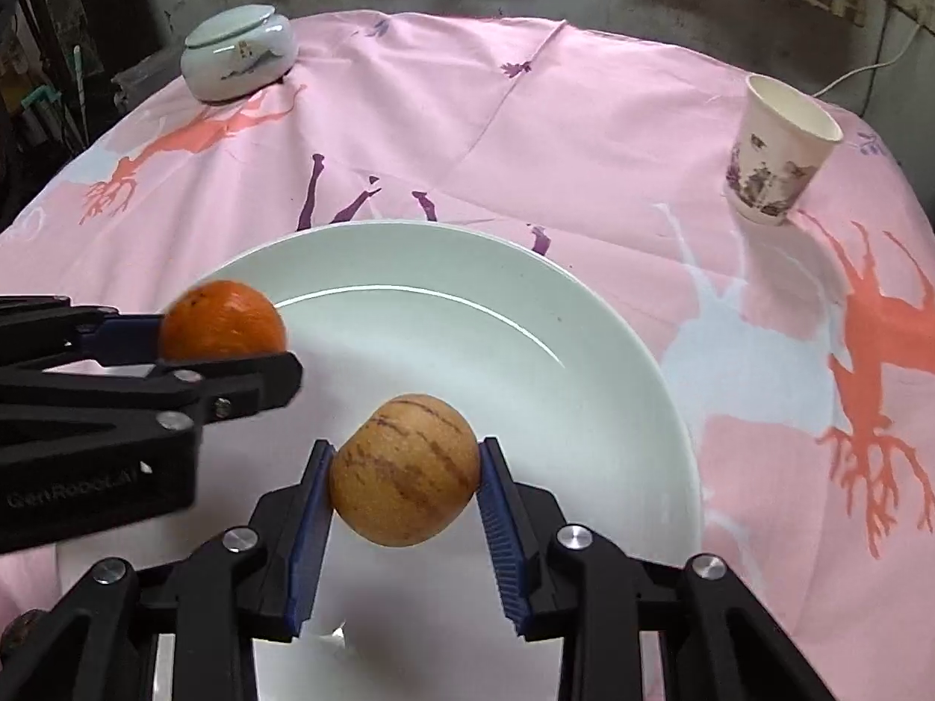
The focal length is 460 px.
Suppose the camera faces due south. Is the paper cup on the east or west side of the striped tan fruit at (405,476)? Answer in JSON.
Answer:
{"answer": "west"}
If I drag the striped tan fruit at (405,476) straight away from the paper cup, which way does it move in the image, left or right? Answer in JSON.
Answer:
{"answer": "left"}
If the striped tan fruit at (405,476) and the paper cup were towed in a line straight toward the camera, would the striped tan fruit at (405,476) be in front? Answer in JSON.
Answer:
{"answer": "yes"}
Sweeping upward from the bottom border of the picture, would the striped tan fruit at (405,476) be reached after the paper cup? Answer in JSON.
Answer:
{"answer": "no"}
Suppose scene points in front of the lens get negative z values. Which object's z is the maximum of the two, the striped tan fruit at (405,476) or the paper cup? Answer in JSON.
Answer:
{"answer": "the striped tan fruit"}
